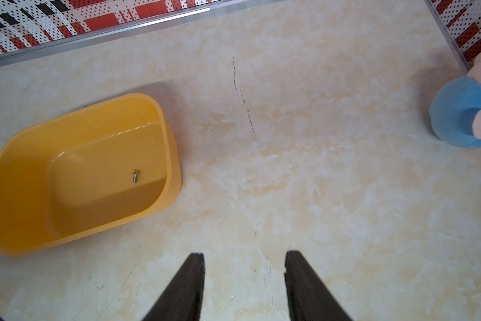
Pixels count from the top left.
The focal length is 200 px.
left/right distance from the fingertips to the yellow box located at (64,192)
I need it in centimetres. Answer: left by 28.8 centimeters
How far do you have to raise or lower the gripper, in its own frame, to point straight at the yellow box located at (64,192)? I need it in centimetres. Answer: down by 10.7 centimeters
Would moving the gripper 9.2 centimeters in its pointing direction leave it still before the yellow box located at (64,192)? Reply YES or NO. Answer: YES
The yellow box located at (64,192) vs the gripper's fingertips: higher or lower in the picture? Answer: higher
